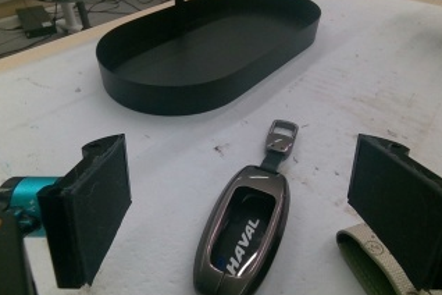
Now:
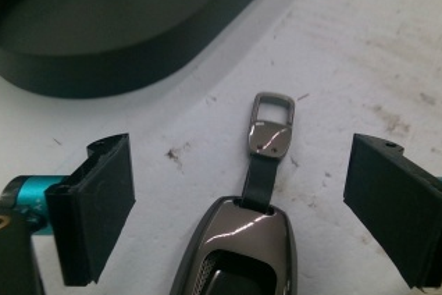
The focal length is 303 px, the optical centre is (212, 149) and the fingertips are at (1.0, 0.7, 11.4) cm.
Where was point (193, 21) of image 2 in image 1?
[237, 75]
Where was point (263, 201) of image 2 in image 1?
[272, 169]
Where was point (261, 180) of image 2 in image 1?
[271, 160]
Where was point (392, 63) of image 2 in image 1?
[370, 111]
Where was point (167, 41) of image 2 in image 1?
[220, 84]
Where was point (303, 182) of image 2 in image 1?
[300, 171]
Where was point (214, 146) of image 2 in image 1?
[244, 147]
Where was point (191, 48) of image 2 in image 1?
[234, 92]
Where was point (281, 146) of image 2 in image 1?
[286, 147]
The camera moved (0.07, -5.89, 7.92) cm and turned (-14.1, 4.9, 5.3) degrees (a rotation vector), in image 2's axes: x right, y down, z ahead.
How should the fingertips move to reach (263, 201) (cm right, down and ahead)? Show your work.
In image 1: (272, 169)
Lens distortion: small
With the camera's turn undone = (272, 169) rotated by (14.1, -4.9, -5.3) degrees = (244, 90)
Disparity in y = 90 - 201 = -111 px
Pixels from centre = 90 - 149 = -59 px
Depth = (focal length · move down - pixels from centre · move ahead) / disparity = (303 · (-5.89) - (-59) · 7.92) / (-111) = (-1784.67 - (-467.28)) / (-111) = -1317.39 / (-111) = 11.9 cm
Right of the camera = (x - centre x) · depth / focal length = (263 - 212) · 11.9 / 303 = 2.0 cm
Down from the camera = (y - centre y) · depth / focal length = (201 - 149) · 11.9 / 303 = 2.0 cm
From the fingertips = (right, down, depth) - fingertips = (2.0, 2.0, 11.9) - (1.0, 0.7, 11.4) = (1.0, 1.3, 0.5) cm
Between the fingers? maybe
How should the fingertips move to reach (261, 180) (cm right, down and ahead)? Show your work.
In image 1: (271, 160)
Lens distortion: small
With the camera's turn undone = (271, 160) rotated by (14.1, -4.9, -5.3) degrees = (243, 80)
Disparity in y = 80 - 180 = -100 px
Pixels from centre = 80 - 149 = -69 px
Depth = (focal length · move down - pixels from centre · move ahead) / disparity = (303 · (-5.89) - (-69) · 7.92) / (-100) = (-1784.67 - (-546.48)) / (-100) = -1238.19 / (-100) = 12.4 cm
Right of the camera = (x - centre x) · depth / focal length = (261 - 212) · 12.4 / 303 = 2.0 cm
Down from the camera = (y - centre y) · depth / focal length = (180 - 149) · 12.4 / 303 = 1.3 cm
From the fingertips = (right, down, depth) - fingertips = (2.0, 1.3, 12.4) - (1.0, 0.7, 11.4) = (1.0, 0.6, 1.0) cm
Between the fingers? maybe
